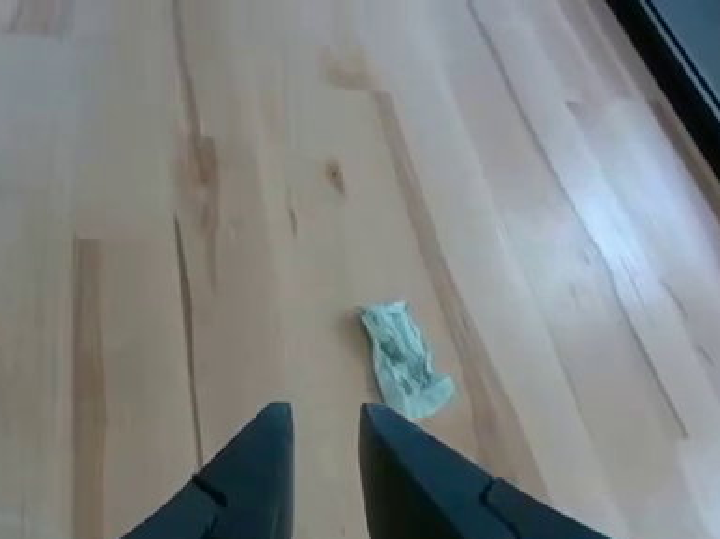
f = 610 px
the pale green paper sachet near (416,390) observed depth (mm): 254
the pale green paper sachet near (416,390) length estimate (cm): 5
